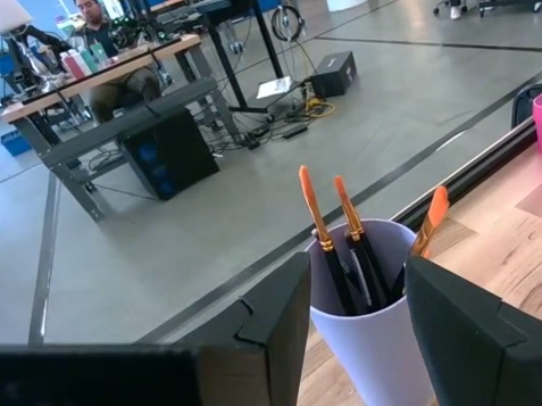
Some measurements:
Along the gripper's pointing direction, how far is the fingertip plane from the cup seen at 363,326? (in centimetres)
Measured along the approach axis, the fingertips are short of the cup seen at 363,326 by 6.0 cm.

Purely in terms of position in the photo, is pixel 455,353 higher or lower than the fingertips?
Pixel 455,353 is lower in the photo.

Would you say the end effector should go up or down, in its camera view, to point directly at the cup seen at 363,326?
In this camera frame, the fingers aim at the cup seen at 363,326 once they move down.

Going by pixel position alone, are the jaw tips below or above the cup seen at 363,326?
The jaw tips appear above the cup seen at 363,326 in the camera image.

